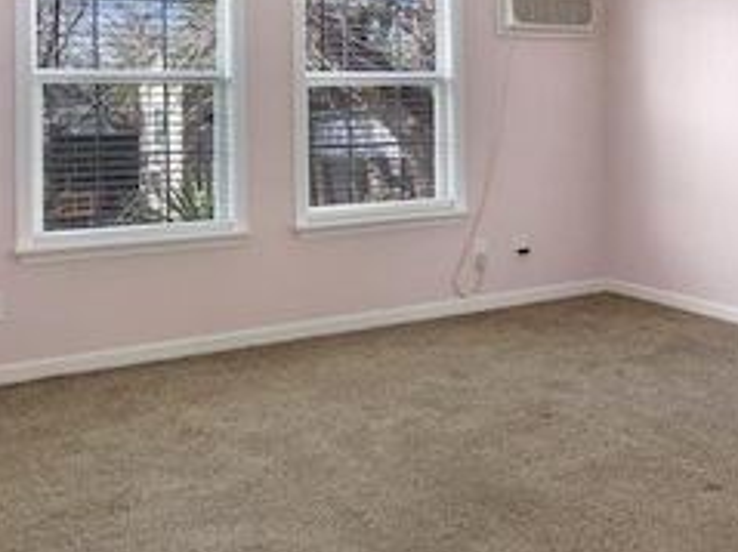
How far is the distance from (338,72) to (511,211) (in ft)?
4.29

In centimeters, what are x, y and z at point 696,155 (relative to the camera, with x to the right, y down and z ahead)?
(180, -65, 559)

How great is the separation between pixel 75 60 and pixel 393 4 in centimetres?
164

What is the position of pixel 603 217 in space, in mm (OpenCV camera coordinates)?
(1444, -352, 6386)

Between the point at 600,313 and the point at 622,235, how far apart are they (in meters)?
0.67

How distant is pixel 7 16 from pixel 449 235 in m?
2.43

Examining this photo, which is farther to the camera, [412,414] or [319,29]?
[319,29]

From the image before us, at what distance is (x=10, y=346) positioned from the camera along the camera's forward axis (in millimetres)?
5098

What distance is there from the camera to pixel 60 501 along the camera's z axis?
12.0ft

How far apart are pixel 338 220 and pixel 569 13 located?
187 cm

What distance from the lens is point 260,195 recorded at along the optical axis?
5462 millimetres

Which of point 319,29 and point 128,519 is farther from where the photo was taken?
point 319,29

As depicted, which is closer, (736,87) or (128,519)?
(128,519)

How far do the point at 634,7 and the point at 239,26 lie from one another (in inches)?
90.6

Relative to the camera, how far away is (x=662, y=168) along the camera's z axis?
5.86 meters

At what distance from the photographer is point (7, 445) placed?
13.9ft

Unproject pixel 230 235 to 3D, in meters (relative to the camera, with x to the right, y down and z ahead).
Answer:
(-0.64, -0.21, 5.40)

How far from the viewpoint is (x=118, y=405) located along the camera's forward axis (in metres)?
4.65

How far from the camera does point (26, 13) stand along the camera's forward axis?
4899 millimetres

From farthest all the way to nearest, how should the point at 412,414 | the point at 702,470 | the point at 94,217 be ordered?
the point at 94,217
the point at 412,414
the point at 702,470

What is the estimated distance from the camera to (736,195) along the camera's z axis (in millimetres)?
5335

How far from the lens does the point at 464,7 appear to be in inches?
228

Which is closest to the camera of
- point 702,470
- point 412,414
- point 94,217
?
point 702,470
